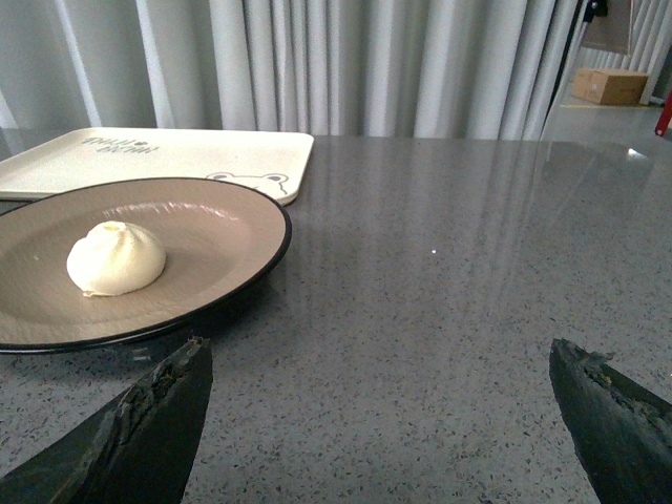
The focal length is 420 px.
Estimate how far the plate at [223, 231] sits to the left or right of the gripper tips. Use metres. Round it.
Left by 0.10 m.
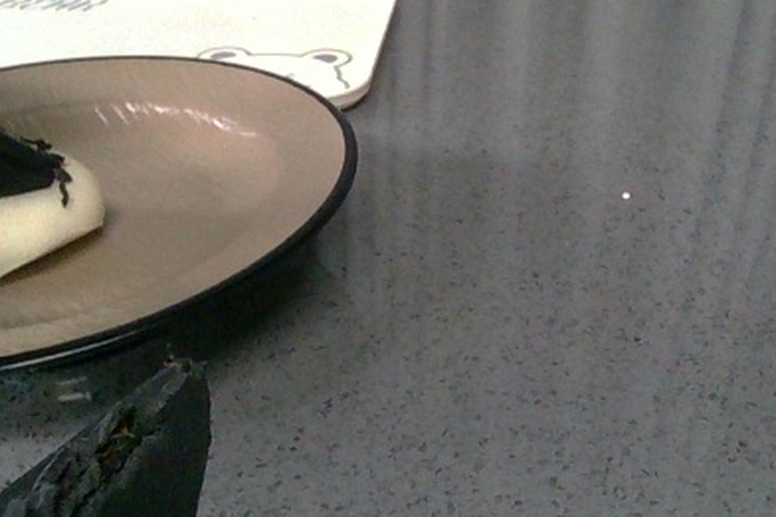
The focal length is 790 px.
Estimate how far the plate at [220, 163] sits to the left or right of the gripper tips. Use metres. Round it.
Left by 0.11 m.
